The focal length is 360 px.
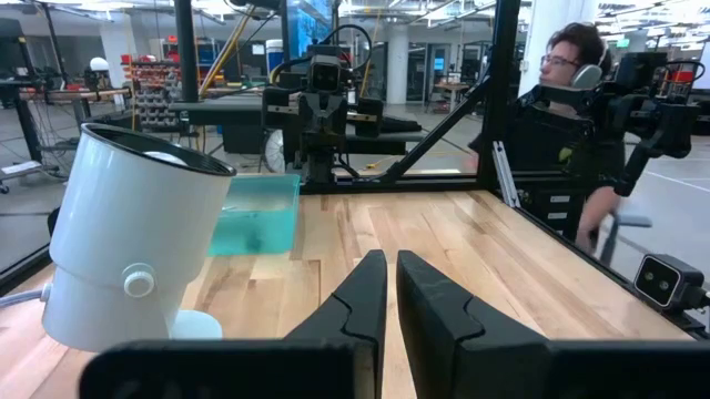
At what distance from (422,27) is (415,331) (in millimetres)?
3461

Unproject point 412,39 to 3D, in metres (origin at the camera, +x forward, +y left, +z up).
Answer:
(3.154, -0.476, 1.447)

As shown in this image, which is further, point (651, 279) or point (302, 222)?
point (302, 222)

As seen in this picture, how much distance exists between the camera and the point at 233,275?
397mm

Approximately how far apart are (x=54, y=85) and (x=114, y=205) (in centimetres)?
391.6

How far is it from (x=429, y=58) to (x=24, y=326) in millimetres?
3337

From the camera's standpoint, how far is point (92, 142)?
19.3 centimetres

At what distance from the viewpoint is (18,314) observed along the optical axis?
0.33 meters

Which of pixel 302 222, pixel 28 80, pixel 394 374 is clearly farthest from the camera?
pixel 28 80

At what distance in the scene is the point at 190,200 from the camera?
209 millimetres

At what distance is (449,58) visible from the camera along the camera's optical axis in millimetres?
3191

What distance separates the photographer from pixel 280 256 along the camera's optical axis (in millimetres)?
440

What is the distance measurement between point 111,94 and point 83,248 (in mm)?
3506

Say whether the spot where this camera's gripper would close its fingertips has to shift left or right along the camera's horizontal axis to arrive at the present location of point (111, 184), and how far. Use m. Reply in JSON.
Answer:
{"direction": "left", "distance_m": 0.143}

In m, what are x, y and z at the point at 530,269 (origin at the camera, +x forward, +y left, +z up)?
(0.421, -0.203, -0.079)

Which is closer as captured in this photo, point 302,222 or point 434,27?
point 302,222

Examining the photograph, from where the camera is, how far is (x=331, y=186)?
646mm

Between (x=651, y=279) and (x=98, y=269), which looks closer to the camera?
(x=98, y=269)

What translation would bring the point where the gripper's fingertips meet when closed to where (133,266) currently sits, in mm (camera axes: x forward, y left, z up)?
(97, 140, -18)

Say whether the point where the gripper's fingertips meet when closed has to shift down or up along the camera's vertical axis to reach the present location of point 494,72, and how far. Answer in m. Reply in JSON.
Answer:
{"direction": "up", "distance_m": 0.247}

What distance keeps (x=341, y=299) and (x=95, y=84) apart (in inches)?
153.44

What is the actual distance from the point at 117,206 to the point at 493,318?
0.20m

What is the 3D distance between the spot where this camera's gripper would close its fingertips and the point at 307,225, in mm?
413

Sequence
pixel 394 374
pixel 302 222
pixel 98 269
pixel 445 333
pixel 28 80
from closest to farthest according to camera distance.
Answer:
pixel 445 333, pixel 98 269, pixel 394 374, pixel 302 222, pixel 28 80

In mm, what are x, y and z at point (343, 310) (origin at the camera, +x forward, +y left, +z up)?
(67, 3, -20)

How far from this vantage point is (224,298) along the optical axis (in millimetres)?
361

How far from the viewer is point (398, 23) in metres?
3.10
